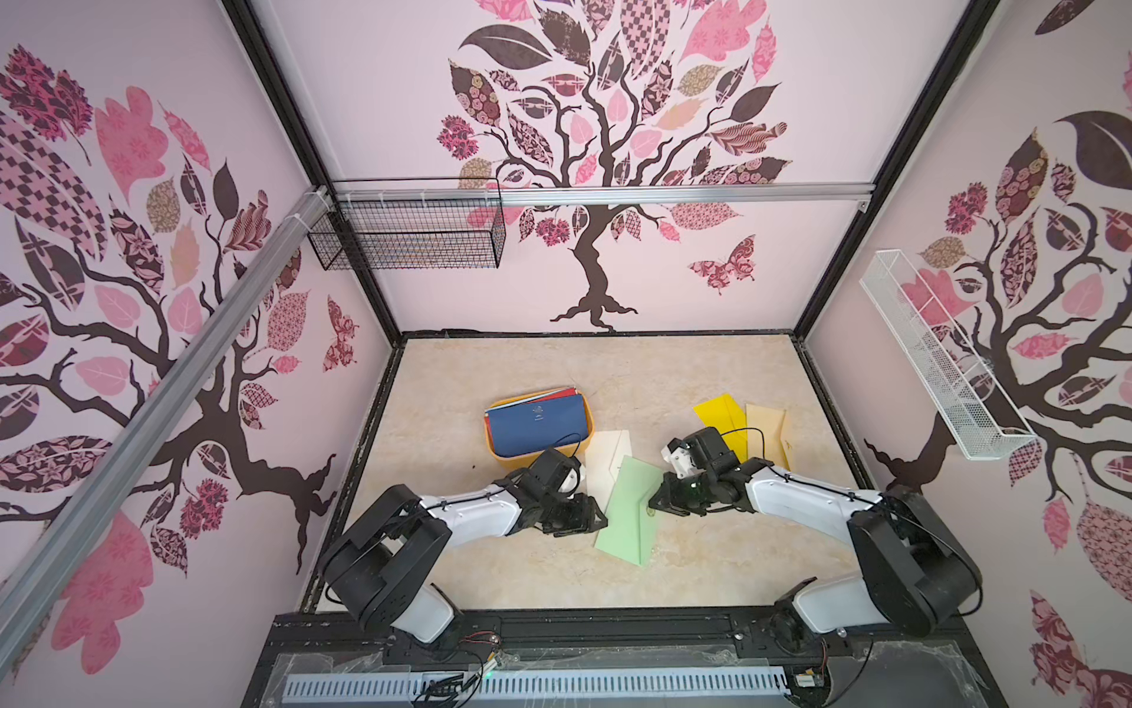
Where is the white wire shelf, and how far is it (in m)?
(932, 351), 0.823 m
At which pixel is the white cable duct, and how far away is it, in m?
(457, 689), 0.689 m
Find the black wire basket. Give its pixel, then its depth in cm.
(343, 239), 100.0 cm
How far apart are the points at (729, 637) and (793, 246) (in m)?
0.89
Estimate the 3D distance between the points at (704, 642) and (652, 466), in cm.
34.5
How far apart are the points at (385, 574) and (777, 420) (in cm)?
91.5
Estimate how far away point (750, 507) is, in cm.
64.7
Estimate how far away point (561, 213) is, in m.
1.02
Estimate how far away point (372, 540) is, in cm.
48.4
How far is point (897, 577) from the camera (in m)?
0.43
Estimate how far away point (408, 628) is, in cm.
56.5
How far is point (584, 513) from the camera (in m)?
0.78
